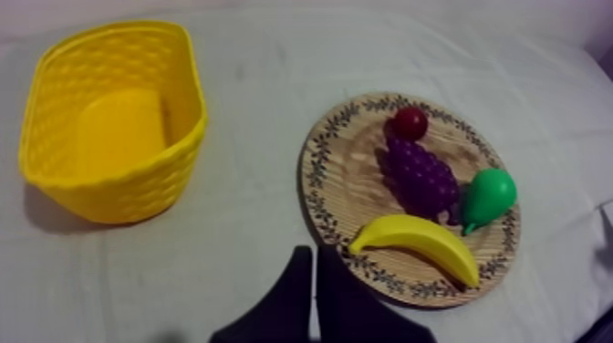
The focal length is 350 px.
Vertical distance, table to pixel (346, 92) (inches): 0.0
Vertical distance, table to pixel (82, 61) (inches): 2.9
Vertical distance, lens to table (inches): 14.0
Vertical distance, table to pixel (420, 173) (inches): 1.8
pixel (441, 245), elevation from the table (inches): 1.5
